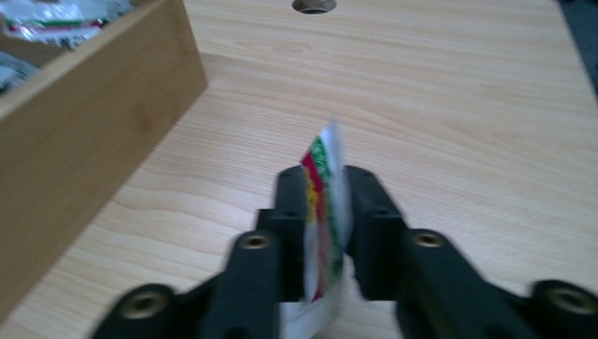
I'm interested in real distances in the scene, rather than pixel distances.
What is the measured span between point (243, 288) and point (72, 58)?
0.512 feet

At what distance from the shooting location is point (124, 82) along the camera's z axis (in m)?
0.175

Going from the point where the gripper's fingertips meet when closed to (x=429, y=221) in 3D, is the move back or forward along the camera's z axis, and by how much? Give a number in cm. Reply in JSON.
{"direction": "forward", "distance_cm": 5.8}

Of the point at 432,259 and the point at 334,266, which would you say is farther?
the point at 334,266

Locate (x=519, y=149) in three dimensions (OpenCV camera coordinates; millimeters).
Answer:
(146, -13, 201)

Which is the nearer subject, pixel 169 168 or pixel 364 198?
pixel 364 198

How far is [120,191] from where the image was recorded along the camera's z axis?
0.621ft

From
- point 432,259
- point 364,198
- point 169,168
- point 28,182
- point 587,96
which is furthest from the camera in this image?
point 587,96

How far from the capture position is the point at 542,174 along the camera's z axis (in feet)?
0.617

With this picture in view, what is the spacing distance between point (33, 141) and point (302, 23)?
0.259 m

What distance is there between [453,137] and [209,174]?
0.165m

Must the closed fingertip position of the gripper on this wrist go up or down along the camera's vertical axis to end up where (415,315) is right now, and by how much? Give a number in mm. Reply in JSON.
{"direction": "down", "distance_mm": 24}

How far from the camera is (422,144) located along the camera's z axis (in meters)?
0.206

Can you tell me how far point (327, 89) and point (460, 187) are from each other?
121mm

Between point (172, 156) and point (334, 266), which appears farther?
point (172, 156)

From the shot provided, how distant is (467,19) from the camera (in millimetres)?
312

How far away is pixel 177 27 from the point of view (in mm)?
203

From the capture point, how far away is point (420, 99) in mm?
234

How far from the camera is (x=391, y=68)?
0.261 meters

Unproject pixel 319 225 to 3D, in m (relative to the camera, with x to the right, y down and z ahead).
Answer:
(0.006, 0.016, 0.087)

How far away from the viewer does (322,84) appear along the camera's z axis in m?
0.251

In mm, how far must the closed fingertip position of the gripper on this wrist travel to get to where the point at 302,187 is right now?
25

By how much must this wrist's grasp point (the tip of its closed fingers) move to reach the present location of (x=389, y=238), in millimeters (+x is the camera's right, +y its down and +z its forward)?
(13, 10, -38)

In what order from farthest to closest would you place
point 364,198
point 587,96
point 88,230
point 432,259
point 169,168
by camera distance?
point 587,96
point 169,168
point 88,230
point 364,198
point 432,259

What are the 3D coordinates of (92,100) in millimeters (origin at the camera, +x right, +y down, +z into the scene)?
(-107, -35, 158)

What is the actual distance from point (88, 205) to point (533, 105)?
1.008 feet

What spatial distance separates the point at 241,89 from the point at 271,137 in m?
0.062
